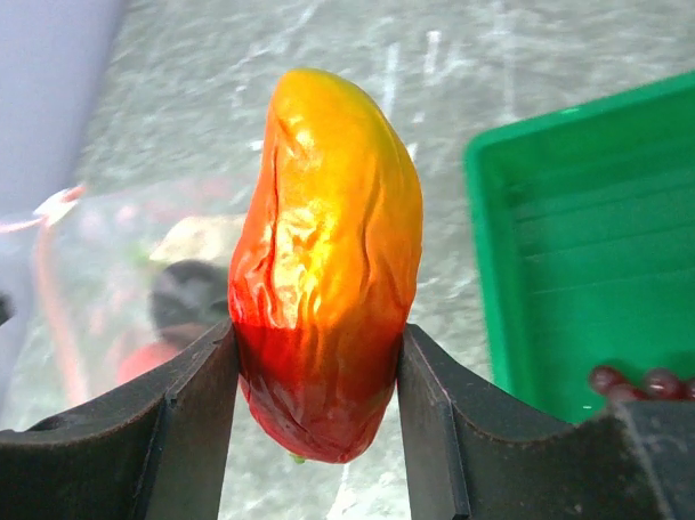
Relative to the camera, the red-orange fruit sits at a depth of 11.7 cm.
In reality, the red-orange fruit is 4.8 cm wide.
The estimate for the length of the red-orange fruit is 9.8 cm.
